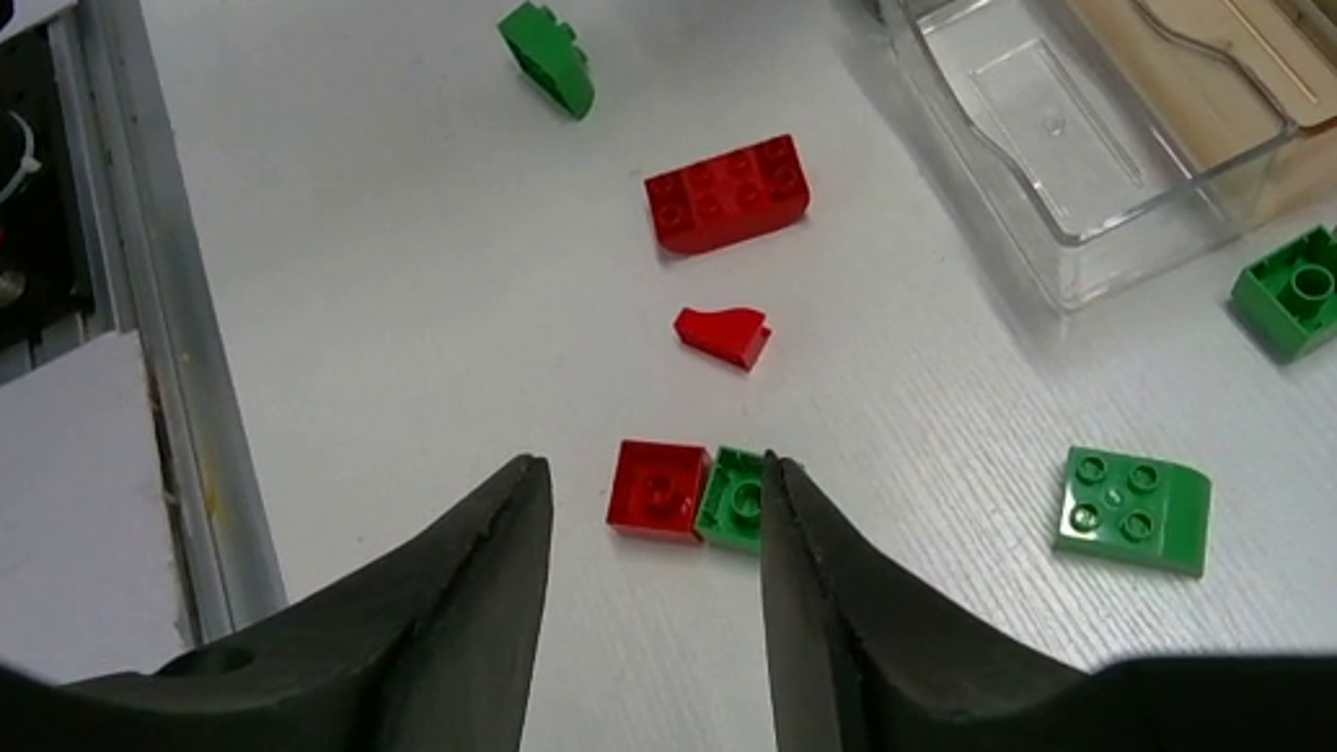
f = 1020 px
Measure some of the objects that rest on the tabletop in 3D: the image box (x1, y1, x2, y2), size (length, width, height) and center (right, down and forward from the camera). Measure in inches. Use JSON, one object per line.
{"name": "red toy brick", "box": [605, 439, 711, 543], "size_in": [1.4, 1.3, 0.9], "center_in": [-0.1, 1.7, 14.7]}
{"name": "small red plastic piece", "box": [644, 134, 809, 256], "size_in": [2.5, 1.3, 0.8], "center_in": [1.0, -2.7, 16.3]}

